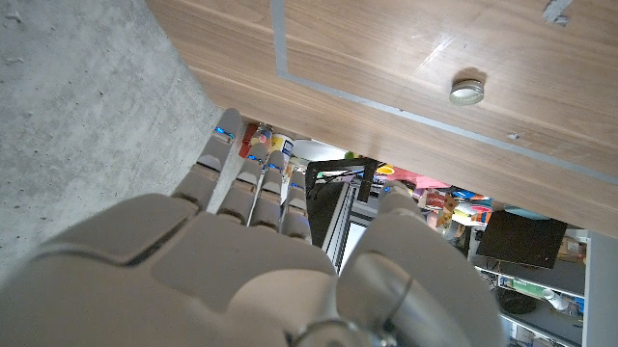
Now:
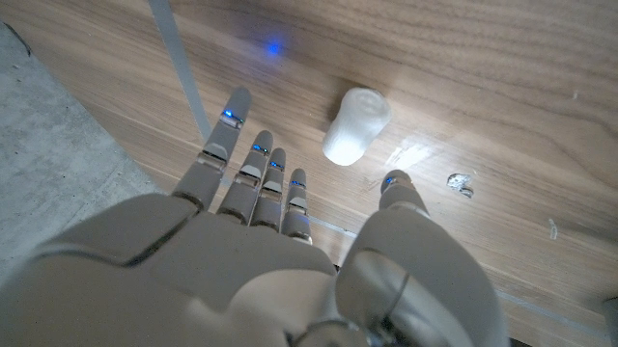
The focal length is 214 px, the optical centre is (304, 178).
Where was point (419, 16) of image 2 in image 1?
out of view
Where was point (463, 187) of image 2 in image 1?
[560, 14]
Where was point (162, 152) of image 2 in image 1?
[221, 47]
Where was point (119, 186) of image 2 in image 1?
[180, 94]
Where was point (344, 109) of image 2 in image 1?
out of view
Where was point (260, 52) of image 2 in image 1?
out of view
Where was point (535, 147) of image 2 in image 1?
out of view
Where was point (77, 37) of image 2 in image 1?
out of view
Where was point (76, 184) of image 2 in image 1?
[152, 88]
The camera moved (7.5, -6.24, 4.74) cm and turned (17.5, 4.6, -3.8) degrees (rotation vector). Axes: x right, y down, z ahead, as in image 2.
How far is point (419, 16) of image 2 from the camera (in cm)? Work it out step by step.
Match in image 1: out of view, so can't triangulate
Depth by eye ≈ 11.0 cm
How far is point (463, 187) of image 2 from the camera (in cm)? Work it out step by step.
Match in image 1: (560, 14)
Lens distortion: small, but non-square pixels can throw off triangulation
Depth by eye ≈ 19.4 cm
